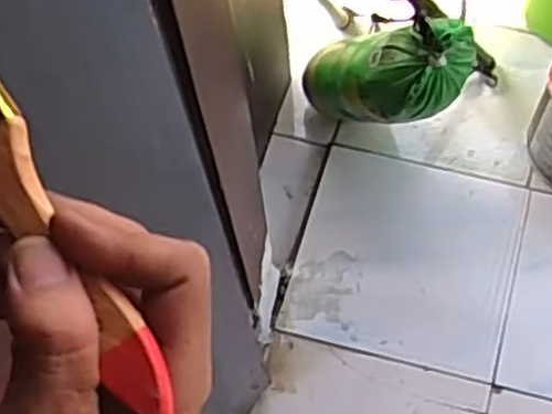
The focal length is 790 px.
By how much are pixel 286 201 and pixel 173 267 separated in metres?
0.915

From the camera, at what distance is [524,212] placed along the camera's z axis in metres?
1.109

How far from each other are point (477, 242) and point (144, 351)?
0.910m

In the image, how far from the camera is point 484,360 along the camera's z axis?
100.5 cm

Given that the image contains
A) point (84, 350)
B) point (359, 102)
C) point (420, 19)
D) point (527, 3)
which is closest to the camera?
point (84, 350)

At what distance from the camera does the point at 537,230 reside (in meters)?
1.096

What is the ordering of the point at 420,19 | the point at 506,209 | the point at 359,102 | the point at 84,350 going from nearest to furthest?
the point at 84,350, the point at 420,19, the point at 359,102, the point at 506,209

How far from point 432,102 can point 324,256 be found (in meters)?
0.278

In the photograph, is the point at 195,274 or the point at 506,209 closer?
the point at 195,274

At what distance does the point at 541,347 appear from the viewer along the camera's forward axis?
100.3 centimetres

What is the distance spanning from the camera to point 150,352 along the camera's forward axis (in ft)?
0.776

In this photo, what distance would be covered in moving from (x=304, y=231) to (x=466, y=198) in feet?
0.774

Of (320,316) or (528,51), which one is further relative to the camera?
(528,51)

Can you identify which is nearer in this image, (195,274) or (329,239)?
(195,274)

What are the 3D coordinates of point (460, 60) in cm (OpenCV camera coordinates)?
(21.2, -16.7, 91.4)

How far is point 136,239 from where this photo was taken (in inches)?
9.49

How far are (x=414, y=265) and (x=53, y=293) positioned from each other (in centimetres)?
89.3

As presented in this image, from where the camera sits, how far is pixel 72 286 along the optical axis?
0.233 metres

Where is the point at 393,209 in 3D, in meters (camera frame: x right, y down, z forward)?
(0.168, 0.004, 1.125)

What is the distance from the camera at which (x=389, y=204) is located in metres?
1.127

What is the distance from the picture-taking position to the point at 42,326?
22.0 cm

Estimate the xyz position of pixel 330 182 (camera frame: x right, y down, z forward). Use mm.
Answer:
(79, -34, 1149)

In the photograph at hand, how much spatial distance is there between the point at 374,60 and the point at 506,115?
38.8 centimetres
